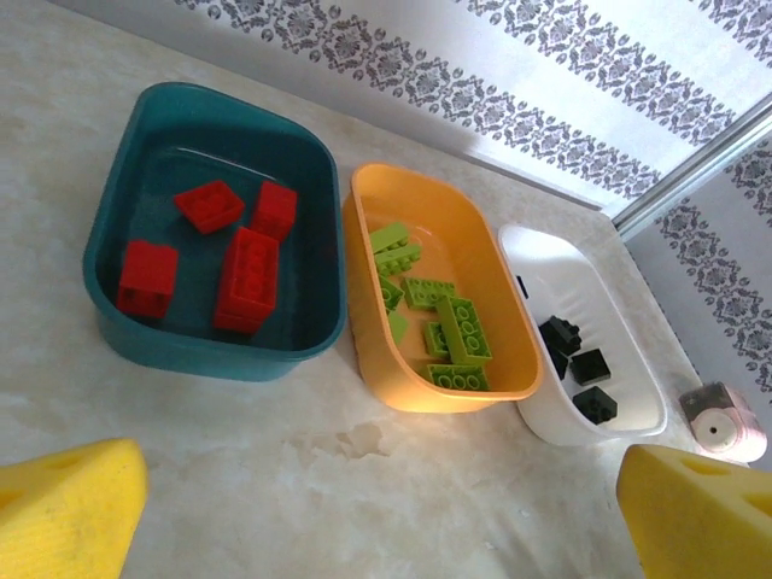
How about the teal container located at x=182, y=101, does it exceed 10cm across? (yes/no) yes
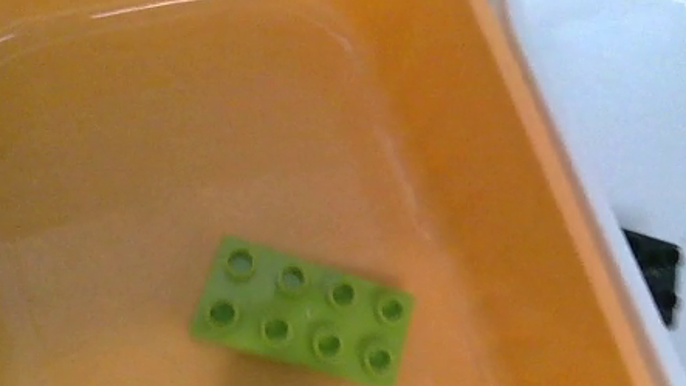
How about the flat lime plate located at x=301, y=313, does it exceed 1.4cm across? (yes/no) yes
